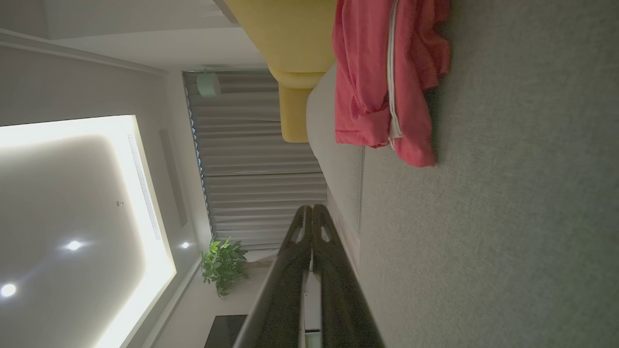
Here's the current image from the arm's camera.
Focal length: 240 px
(1) Can you tell how far the spot at (414, 229) is from the camera (feet)?
Solution: 0.7
(2) Determine the distance from the spot at (259, 203) to the spot at (103, 105). (Unit: feet)
Solution: 7.8
(3) What depth would a depth sensor at the camera report for the spot at (114, 137) (feet)?
Solution: 8.1
(4) Depth reading at the spot at (103, 105) (feet)?
Solution: 7.3
(5) the depth at the spot at (199, 224) (feet)?
Solution: 13.2
(6) Is the distance from the camera to the spot at (259, 203) greater than the distance to the spot at (370, 52)?
Solution: Yep.
